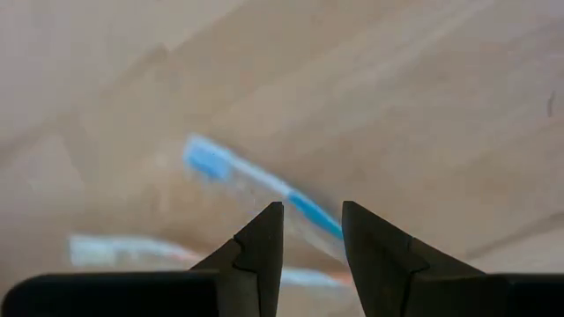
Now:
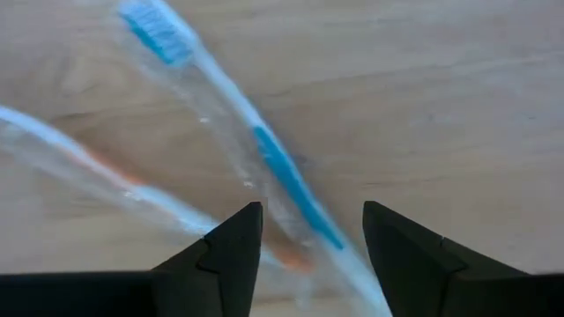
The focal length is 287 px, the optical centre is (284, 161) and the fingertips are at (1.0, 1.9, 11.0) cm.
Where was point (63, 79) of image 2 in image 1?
[156, 207]
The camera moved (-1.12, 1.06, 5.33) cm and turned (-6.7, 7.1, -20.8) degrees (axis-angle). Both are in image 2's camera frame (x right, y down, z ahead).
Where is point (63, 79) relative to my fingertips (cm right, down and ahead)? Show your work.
Match in image 1: (156, 207)
Lens distortion: small
Corrected for the turn = (156, 207) rotated by (6.7, -7.1, 20.8) degrees = (109, 118)
Disparity in x = 109 - 63 = 46 px
Pixels from centre = 109 - 284 = -175 px
Depth = (focal length * move right - pixels from centre * move ahead) / disparity = (287 * (-1.12) - (-175) * 5.33) / 46 = (-321.44 - (-932.75)) / 46 = 611.31 / 46 = 13.3 cm
Right of the camera ≈ -10.4 cm
Down from the camera ≈ -3.8 cm
From the fingertips = (right, down, depth) - fingertips = (-10.4, -3.8, 13.3) - (1.0, 1.9, 11.0) = (-11.4, -5.7, 2.3) cm
Between the fingers? no
